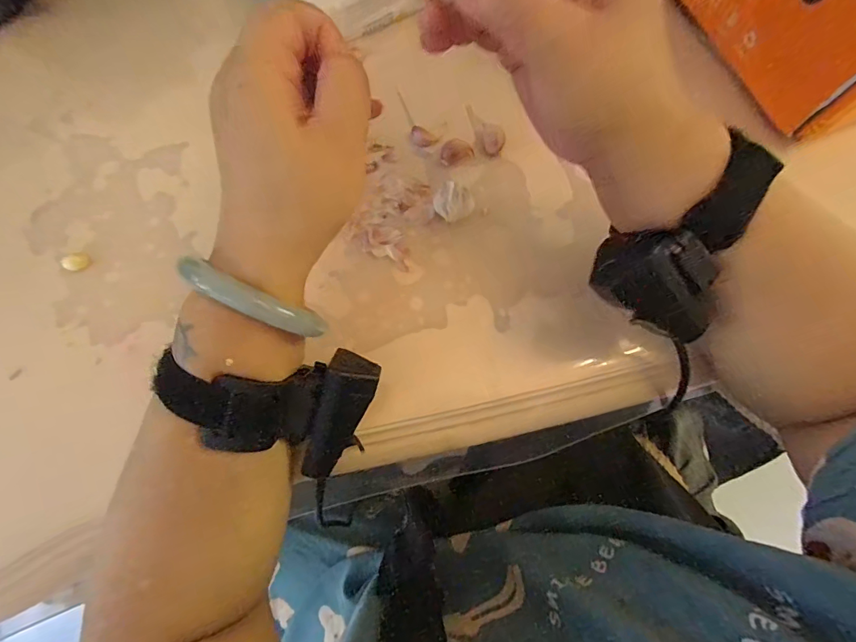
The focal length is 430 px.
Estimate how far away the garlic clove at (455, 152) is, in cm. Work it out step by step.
Endpoints: (440, 152), (474, 152)
Actual size ≈ 2.6 cm
Apparent size = 474 - 440 = 34 px
Distance = focal length · actual size / apparent size = 430 · 2.6 / 34 = 32.9 cm
